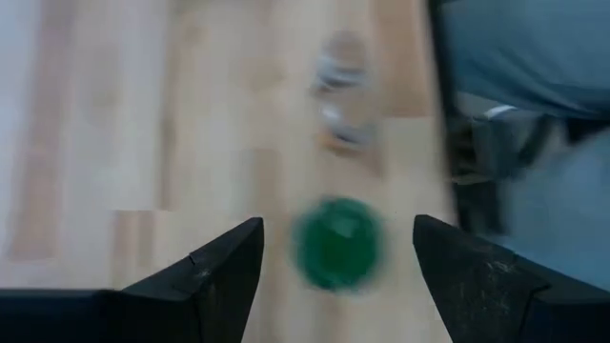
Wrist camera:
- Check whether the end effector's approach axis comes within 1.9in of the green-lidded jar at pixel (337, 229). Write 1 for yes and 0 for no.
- 1
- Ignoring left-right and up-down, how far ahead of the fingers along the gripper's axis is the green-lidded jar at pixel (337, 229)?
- That'd be 3.1cm.
